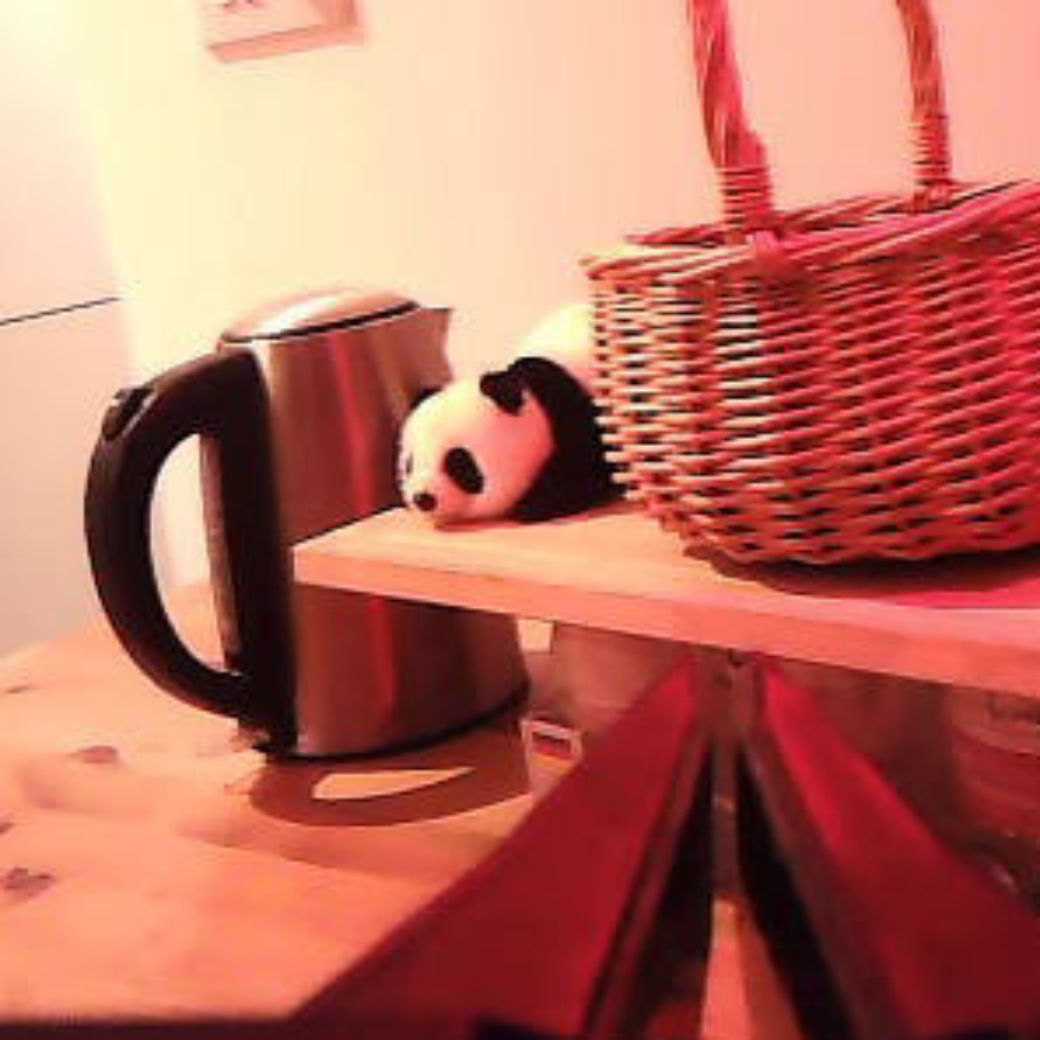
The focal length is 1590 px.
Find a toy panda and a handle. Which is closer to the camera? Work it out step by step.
Toy panda: at (505, 446), depth ~ 69.5 cm
Handle: at (208, 397), depth ~ 79.8 cm
Depths: 69.5 < 79.8
Closer: toy panda
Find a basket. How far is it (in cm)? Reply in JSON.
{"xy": [933, 369], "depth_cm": 51.8}
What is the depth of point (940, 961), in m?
0.083
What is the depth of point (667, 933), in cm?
9.8
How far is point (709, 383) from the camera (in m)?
0.538
